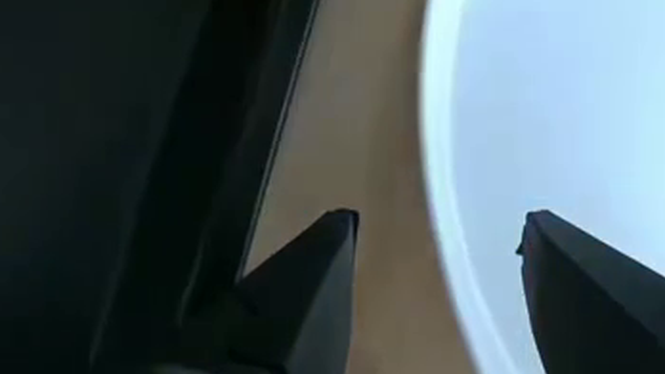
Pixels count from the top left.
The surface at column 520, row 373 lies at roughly sixteen centimetres from the camera.
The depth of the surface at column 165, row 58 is fourteen centimetres.
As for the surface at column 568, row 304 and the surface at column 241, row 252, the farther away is the surface at column 241, row 252.
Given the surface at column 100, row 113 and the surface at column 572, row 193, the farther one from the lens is the surface at column 572, row 193.
